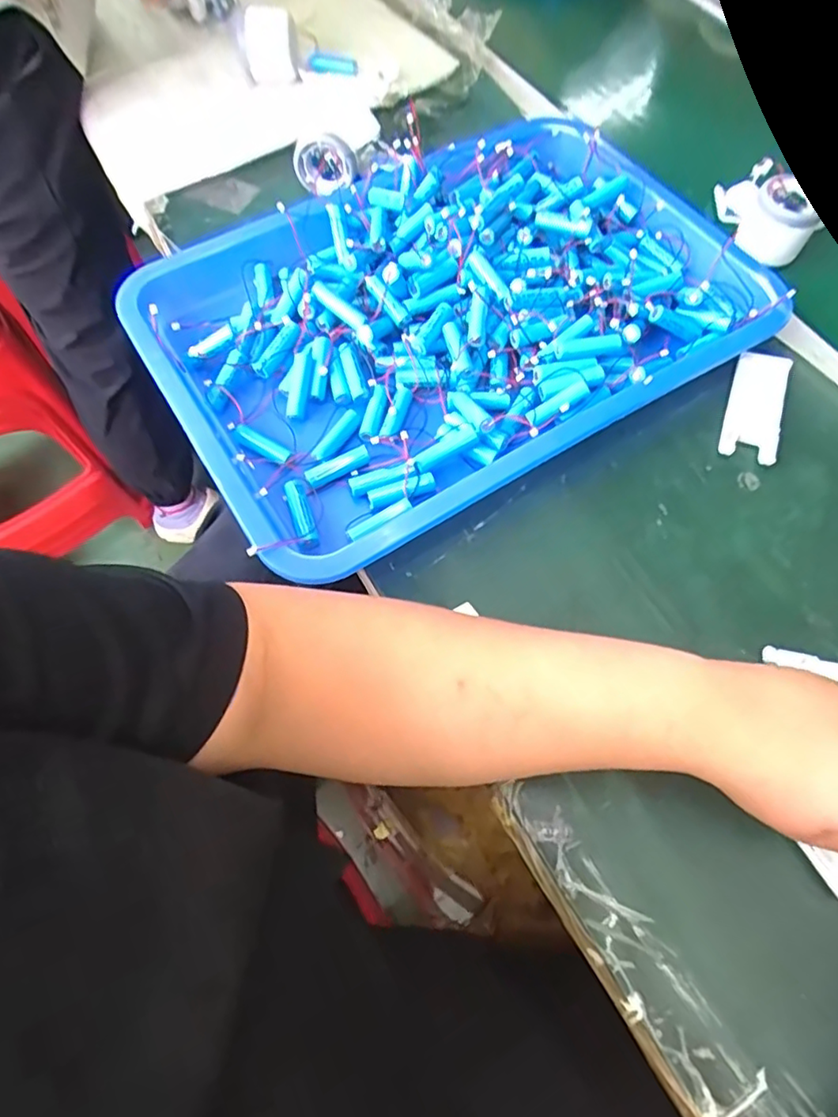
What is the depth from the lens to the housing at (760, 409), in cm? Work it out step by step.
Opposite edges: (781, 356), (760, 465)
Physical span parallel to the image plane ≈ 8.8 cm
Apparent span = sqrt((781 - 760)^2 + (465 - 356)^2) = 111 px
Focal length ≈ 600 px
Distance = focal length * physical span / apparent span = 600 * 8.8 / 111 = 47.6 cm
